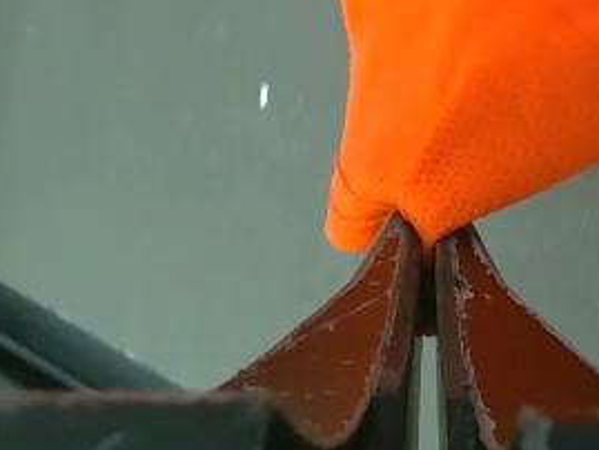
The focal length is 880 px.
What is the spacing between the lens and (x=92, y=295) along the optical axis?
1.210 ft

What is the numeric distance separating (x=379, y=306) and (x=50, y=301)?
304 millimetres

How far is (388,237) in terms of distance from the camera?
12.8cm

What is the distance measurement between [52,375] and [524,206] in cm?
23.0

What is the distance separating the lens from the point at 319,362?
8.8 cm

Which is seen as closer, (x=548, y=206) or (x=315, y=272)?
(x=548, y=206)

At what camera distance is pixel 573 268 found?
0.804 feet

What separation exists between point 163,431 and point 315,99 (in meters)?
0.255

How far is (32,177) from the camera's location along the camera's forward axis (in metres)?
0.376

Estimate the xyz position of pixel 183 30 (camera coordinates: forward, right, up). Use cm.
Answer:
(31.4, -4.0, 6.9)

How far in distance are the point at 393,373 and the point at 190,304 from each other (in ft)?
0.847

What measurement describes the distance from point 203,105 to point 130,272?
0.077 m

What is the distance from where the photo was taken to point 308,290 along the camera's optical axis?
11.97 inches

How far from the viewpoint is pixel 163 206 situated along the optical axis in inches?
13.25

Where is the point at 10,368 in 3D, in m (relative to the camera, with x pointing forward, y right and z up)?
(0.411, -0.121, -0.060)

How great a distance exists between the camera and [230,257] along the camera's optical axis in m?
0.322

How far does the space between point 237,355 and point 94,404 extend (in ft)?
0.966

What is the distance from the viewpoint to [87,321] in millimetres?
373

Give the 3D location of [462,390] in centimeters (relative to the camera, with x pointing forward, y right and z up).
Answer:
(7.9, 1.5, -1.5)
